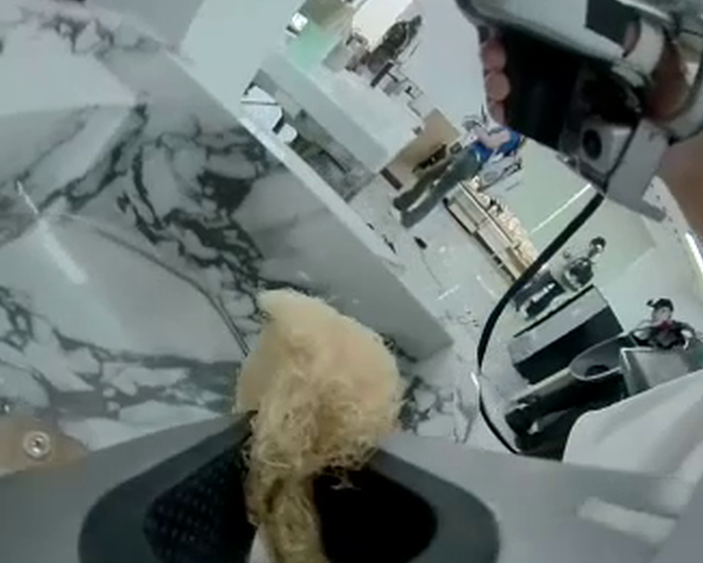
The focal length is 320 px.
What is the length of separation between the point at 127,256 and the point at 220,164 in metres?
0.137

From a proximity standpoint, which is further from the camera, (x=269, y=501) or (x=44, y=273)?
(x=44, y=273)

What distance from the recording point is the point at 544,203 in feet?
13.276

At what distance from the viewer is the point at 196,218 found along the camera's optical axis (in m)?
0.267

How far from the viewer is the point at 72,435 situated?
6.30 inches

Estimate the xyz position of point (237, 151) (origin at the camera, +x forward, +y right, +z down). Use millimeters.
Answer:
(228, -86, -102)

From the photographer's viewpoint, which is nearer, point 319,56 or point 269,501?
point 269,501

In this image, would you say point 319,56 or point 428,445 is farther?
point 319,56

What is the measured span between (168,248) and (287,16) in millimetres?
429

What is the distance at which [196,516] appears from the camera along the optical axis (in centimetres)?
7.0

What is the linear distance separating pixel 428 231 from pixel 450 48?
3391 mm

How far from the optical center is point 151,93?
8.61 inches

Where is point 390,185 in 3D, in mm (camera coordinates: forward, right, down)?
(3567, 450, -1062)

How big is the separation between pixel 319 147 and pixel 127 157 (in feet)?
1.297

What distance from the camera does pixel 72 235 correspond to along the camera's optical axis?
0.757 feet

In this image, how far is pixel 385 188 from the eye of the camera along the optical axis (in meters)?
3.388

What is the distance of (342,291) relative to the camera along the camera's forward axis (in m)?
0.261

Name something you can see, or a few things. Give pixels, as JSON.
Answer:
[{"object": "glass pot lid", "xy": [35, 445]}]
